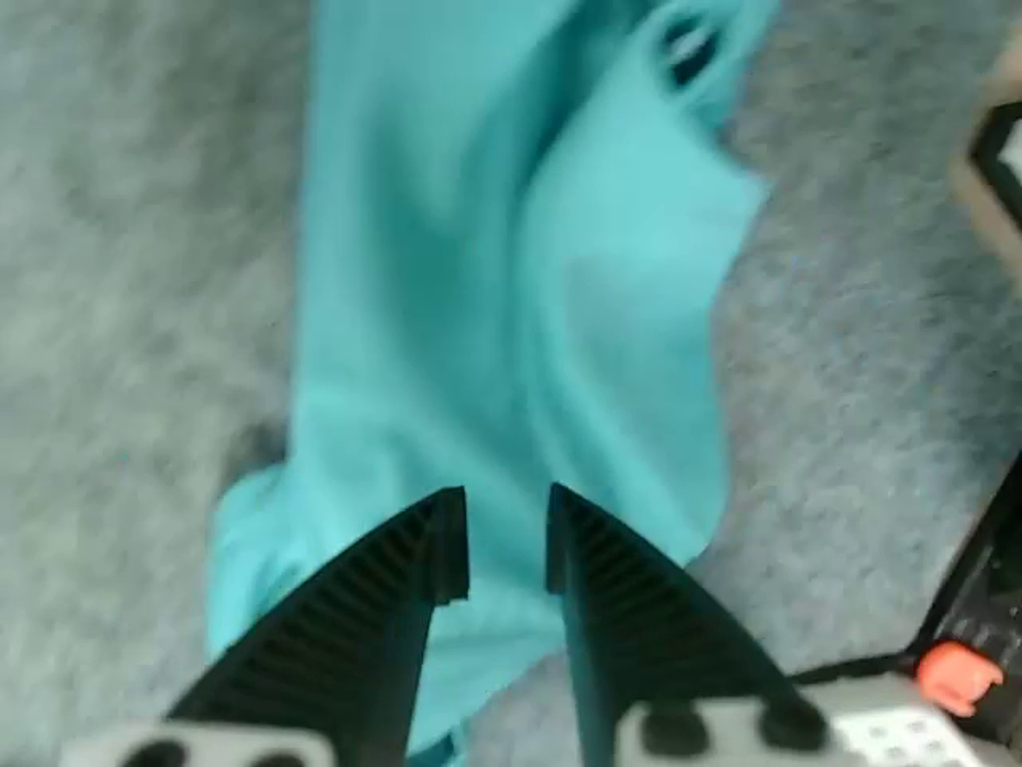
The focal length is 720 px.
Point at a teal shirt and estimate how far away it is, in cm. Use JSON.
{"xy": [481, 240], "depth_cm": 19.8}
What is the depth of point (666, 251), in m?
0.191
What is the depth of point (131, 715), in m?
0.250
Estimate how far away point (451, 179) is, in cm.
19.3
